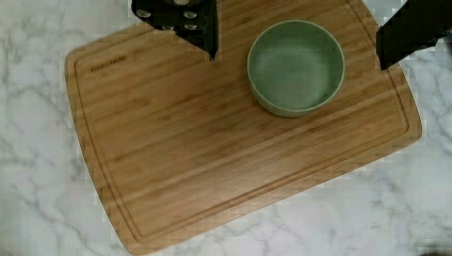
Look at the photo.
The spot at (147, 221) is 0.6 inches above the countertop.
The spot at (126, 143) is 0.6 inches above the countertop.
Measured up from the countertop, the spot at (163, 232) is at 0.6 inches.
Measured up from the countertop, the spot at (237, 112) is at 0.6 inches.
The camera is 17.1 inches above the countertop.
